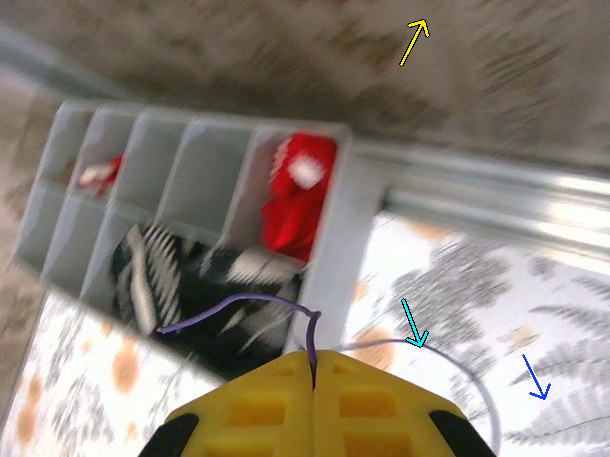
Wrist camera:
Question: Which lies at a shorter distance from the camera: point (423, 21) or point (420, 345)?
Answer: point (423, 21)

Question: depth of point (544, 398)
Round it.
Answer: ~20 centimeters

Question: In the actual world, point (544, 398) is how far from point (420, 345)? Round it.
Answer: ~7 centimeters

